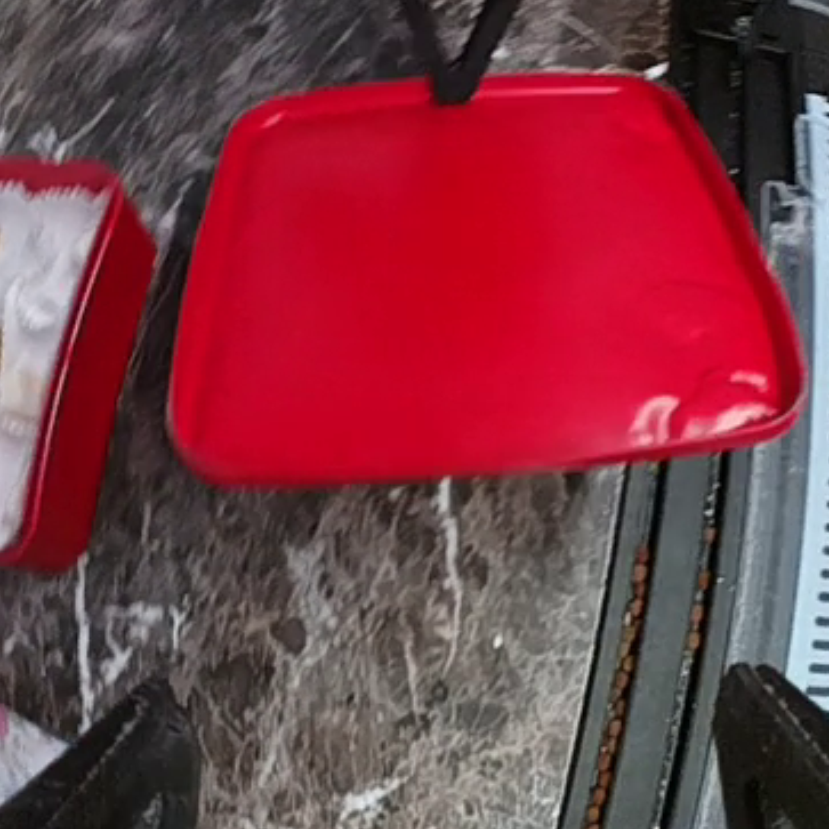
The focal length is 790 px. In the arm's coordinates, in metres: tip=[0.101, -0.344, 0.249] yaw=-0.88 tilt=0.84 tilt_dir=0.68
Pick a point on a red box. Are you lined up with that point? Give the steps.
Red box: pixel (67, 462)
Going straight down, the gripper lands at: (455, 662)
Error right in the picture ≈ -0.162 m
Error up in the picture ≈ 0.076 m
Picture right, in the arm's axes = (cos(yaw), sin(yaw)) = (cos(-0.88), sin(-0.88)) = (0.637, -0.771)
Picture up, in the arm's axes = (-sin(yaw), cos(yaw)) = (0.771, 0.637)
Move = error right × picture right + error up × picture up = -0.162 × (0.637, -0.771) + 0.076 × (0.771, 0.637) = (-0.045, 0.173) m
Target = tip + move = (0.101, -0.344) + (-0.045, 0.173) = (0.056, -0.171) m
Distance to move = √((-0.045)² + 0.173²) = 0.179 m
Lined up (within 0.02 m)? 0.179 ≥ 0.02, so no
